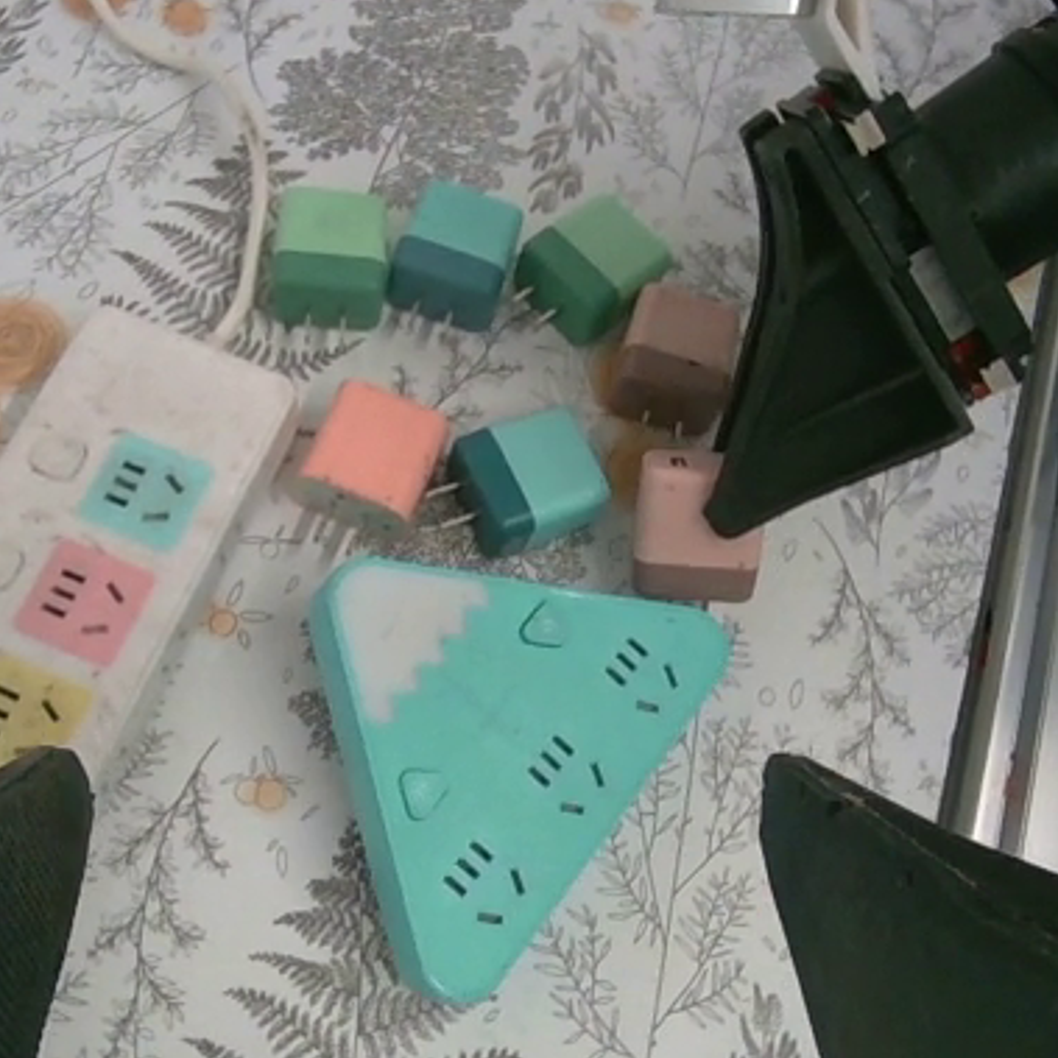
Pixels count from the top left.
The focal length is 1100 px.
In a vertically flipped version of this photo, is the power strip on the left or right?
Left.

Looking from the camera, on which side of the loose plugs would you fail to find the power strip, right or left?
Right.

